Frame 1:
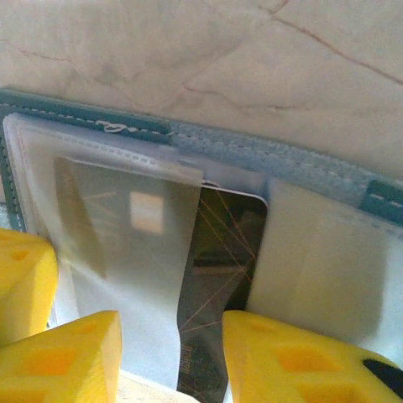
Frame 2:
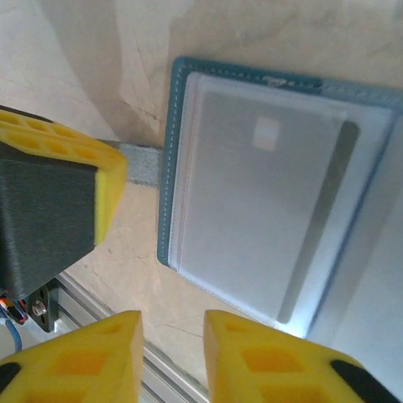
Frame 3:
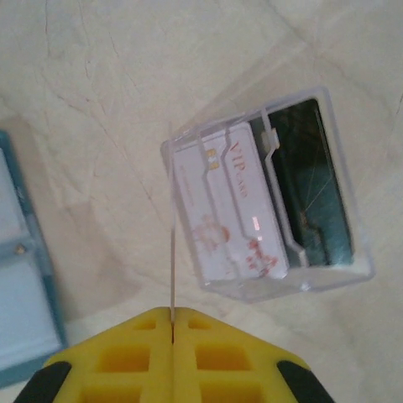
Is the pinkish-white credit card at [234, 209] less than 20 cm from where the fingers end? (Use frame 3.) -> Yes.
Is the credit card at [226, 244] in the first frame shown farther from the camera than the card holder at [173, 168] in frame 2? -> No.
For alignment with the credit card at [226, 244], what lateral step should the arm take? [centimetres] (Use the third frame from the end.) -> 1.2 right
